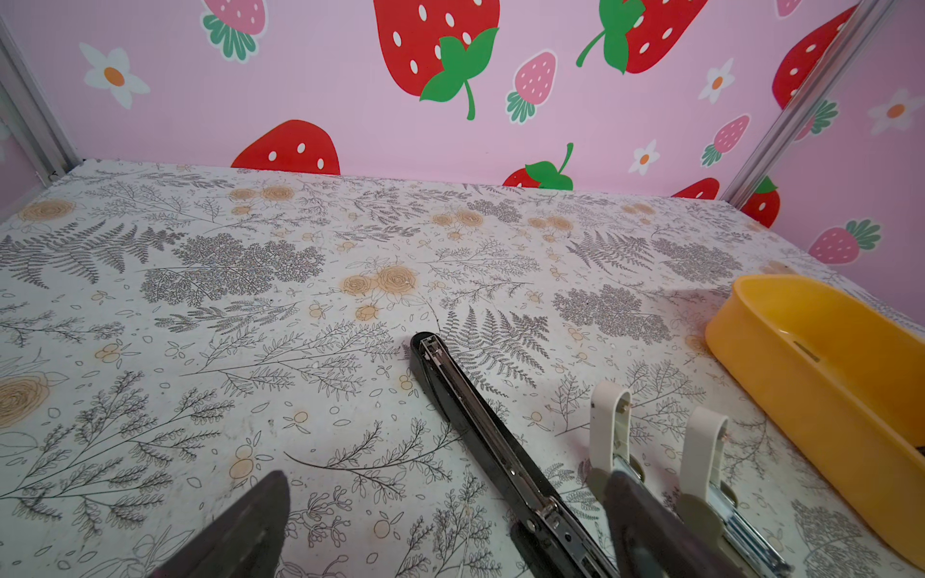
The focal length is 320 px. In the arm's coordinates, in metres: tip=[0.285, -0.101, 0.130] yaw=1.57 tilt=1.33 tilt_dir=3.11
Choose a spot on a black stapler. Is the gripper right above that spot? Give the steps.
Black stapler: pixel (465, 401)
Going straight down, the gripper lands: below the image
Gap right in the image ~ 0.026 m
Gap up in the image ~ 0.091 m
Image right, in the arm's axes = (cos(yaw), sin(yaw)) = (cos(1.57), sin(1.57)) = (0.001, 1.000)
Image up, in the arm's axes = (-sin(yaw), cos(yaw)) = (-1.000, 0.001)
Move = gap right * image right + gap up * image up = 0.026 * (0.001, 1.000) + 0.091 * (-1.000, 0.001) = (-0.091, 0.026) m
New position = tip + move = (0.285, -0.101) + (-0.091, 0.026) = (0.194, -0.075) m
Distance to move = sqrt((-0.091)**2 + 0.026**2) = 0.095 m
Lined up (within 0.02 m)? 0.095 >= 0.02, so no
